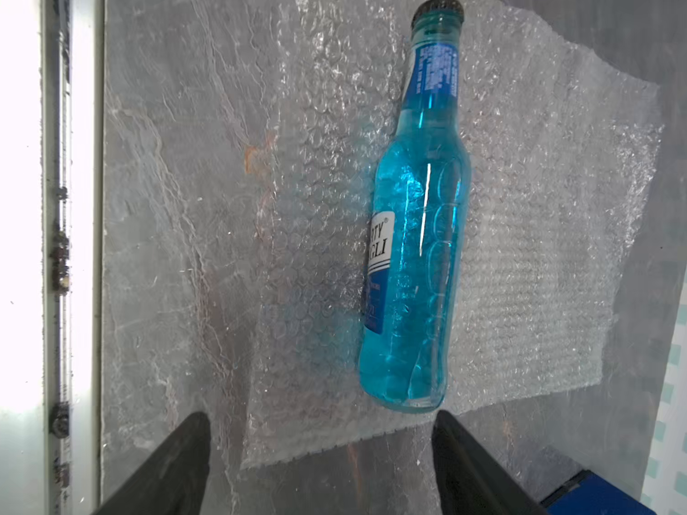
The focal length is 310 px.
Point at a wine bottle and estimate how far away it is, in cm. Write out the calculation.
Position in the image: (416, 263)
Edge pixels: (371, 199), (467, 210)
Size in pixels = √((467 − 371)² + (210 − 199)²) = 97 px
Real size ≈ 5.4 cm
Distance = focal length × real size ÷ size in pixels = 310 × 5.4 ÷ 97 = 17.3 cm
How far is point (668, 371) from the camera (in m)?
0.491
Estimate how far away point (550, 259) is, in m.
0.293
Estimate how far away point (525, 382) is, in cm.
30.2
